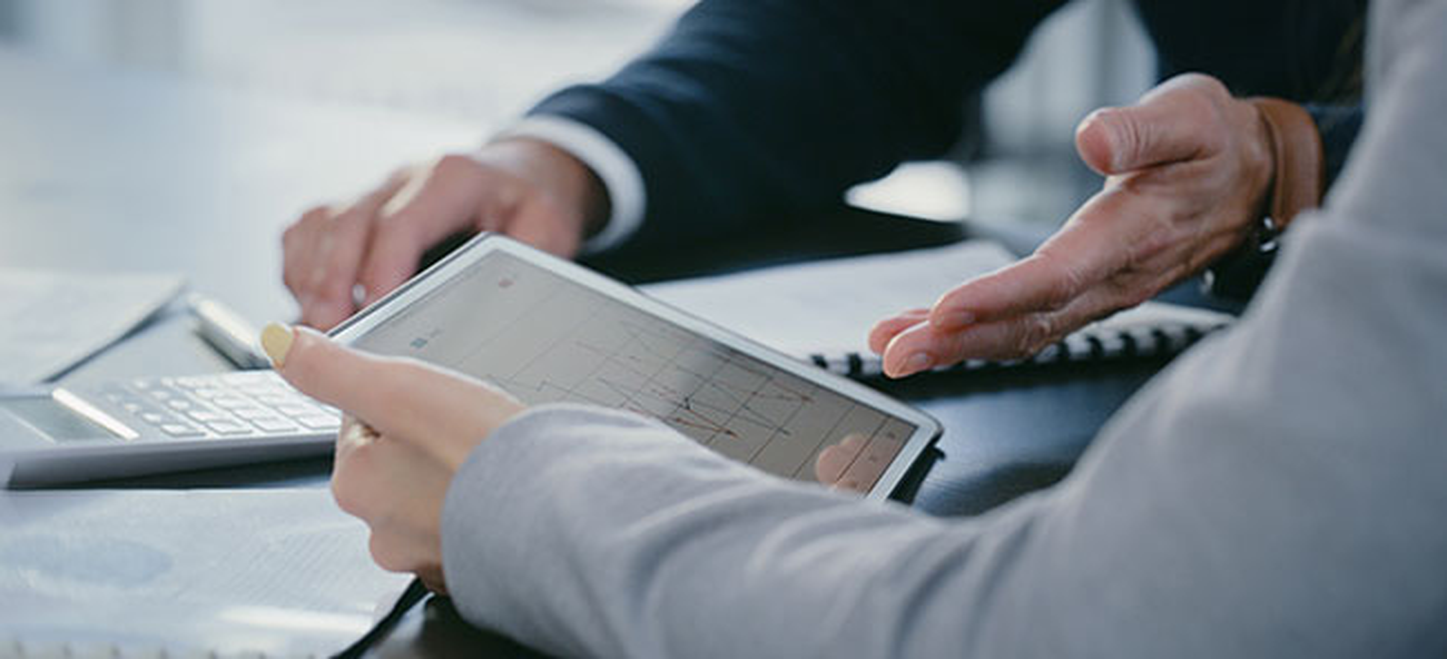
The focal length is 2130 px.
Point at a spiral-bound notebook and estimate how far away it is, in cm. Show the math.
Pixel: (898, 286)
Endpoints: (644, 290), (1223, 326)
Span in pixels = √((1223 - 644)² + (326 - 290)²) = 580 px
True span ≈ 27.0 cm
Depth = focal length · true span / span in pixels = 2130 · 27.0 / 580 = 99.2 cm
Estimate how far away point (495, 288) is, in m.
0.78
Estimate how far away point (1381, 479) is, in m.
0.54
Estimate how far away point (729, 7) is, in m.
1.22
